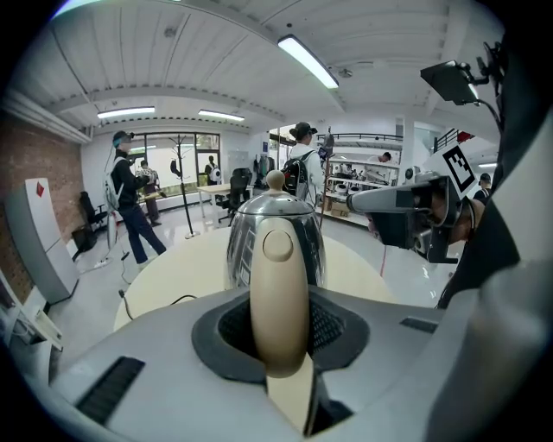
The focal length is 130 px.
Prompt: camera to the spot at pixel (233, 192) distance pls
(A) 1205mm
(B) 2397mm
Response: B

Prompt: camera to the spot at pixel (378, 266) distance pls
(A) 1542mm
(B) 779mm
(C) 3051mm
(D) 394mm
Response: A

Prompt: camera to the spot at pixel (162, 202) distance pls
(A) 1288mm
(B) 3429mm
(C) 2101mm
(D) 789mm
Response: B

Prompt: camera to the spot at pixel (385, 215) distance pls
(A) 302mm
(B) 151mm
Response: B

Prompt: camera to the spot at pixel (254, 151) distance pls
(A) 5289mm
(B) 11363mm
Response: A

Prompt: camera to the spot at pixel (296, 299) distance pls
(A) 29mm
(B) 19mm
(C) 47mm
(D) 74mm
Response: D

